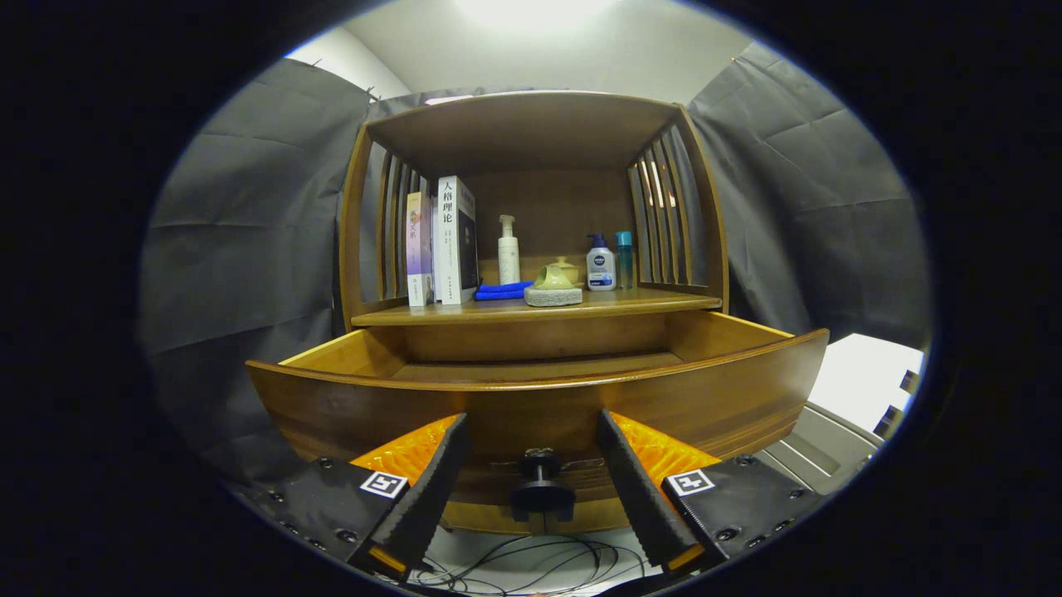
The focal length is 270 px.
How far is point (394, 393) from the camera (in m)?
0.13
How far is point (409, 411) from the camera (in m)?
0.13
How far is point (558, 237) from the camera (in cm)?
65.1
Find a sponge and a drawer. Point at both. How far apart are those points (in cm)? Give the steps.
Sponge: at (540, 297), depth ≈ 34.3 cm
Drawer: at (694, 371), depth ≈ 13.6 cm
Gap in the image plane ≈ 10.6 cm
Depth gap = 34.3 − 13.6 = 20.7 cm
Total distance = √(gap in the image plane² + depth gap²) = √(10.6² + 20.7²) = 23.3 cm
